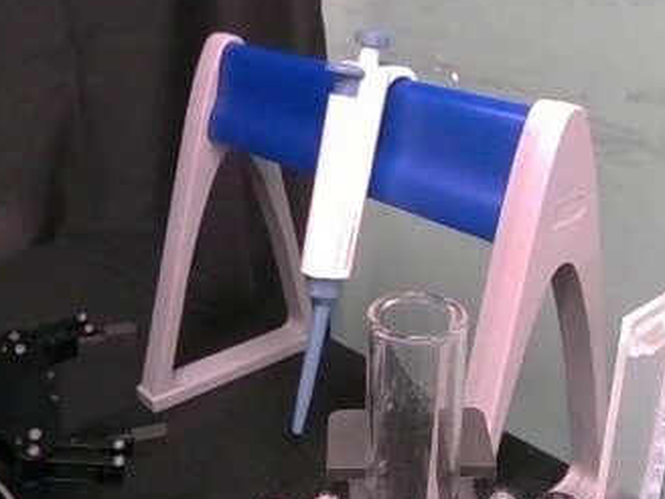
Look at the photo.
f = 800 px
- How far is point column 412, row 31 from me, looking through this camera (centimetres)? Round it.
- Maybe 92cm.
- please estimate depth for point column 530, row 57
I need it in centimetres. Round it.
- I'd estimate 82cm.
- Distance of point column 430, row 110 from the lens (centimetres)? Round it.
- About 42cm.
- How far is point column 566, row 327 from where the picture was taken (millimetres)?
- Roughly 450mm from the viewpoint.
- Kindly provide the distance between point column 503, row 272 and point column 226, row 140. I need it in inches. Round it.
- The distance is about 10in.
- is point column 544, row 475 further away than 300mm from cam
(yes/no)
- Yes.
